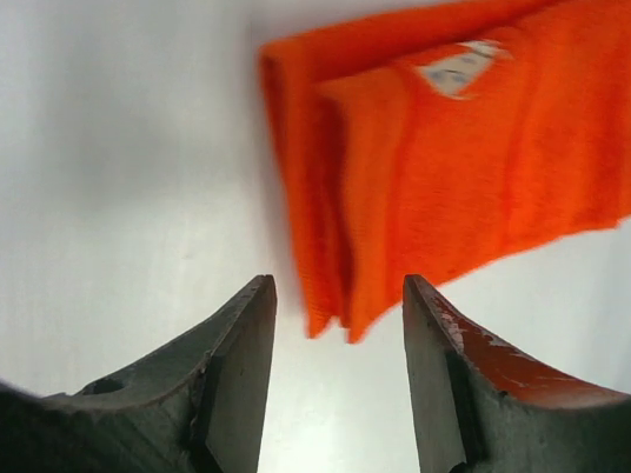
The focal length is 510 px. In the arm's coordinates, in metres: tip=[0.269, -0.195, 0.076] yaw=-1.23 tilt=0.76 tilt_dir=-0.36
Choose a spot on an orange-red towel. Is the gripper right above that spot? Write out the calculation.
Orange-red towel: at (470, 115)
Spot straight below the gripper: (254, 225)
Error right in the picture: about 0.085 m
Error up in the picture: about 0.040 m
Picture right, in the arm's axes = (cos(yaw), sin(yaw)) = (cos(-1.23), sin(-1.23)) = (0.334, -0.942)
Picture up, in the arm's axes = (-sin(yaw), cos(yaw)) = (0.942, 0.334)
Move = error right * picture right + error up * picture up = 0.085 * (0.334, -0.942) + 0.040 * (0.942, 0.334) = (0.066, -0.067) m
Goal = tip + move = (0.269, -0.195) + (0.066, -0.067) = (0.335, -0.262) m
Distance to move = sqrt(0.066^2 + (-0.067)^2) = 0.094 m
Lined up (within 0.02 m)? 0.094 >= 0.02, so no
